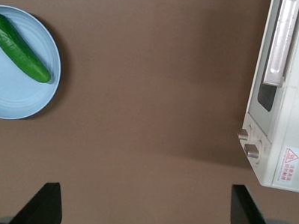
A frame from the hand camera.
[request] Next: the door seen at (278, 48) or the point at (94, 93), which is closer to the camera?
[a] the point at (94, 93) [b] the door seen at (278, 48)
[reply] b
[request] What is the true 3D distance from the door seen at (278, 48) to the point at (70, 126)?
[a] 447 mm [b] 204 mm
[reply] a
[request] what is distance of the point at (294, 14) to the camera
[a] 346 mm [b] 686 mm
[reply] a
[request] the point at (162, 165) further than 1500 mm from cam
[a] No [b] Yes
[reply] a
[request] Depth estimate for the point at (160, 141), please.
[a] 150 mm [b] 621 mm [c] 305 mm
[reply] b
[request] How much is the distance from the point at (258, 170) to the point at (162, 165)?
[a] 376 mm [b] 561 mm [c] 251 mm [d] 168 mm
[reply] c
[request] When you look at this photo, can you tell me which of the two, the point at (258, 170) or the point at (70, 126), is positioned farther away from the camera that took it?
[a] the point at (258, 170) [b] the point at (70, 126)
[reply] b
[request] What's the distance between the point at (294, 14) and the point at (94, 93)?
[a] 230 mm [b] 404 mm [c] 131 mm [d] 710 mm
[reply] b
